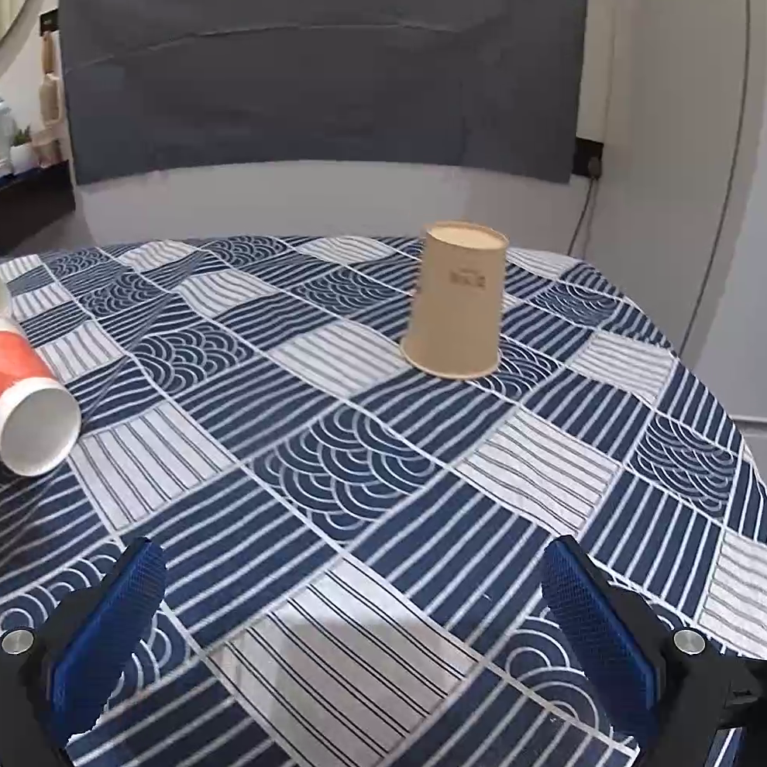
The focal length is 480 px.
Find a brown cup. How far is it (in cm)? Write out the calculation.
Position in the image: (458, 300)
Endpoints: (413, 296), (503, 304)
Span in the image = sqrt((503 - 413)**2 + (304 - 296)**2) = 90 px
Physical span ~ 5.6 cm
Distance from the camera = focal length * physical span / span in the image = 480 * 5.6 / 90 = 29.9 cm
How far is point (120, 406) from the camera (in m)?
0.271
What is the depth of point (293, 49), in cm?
75.3
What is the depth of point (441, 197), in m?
0.943
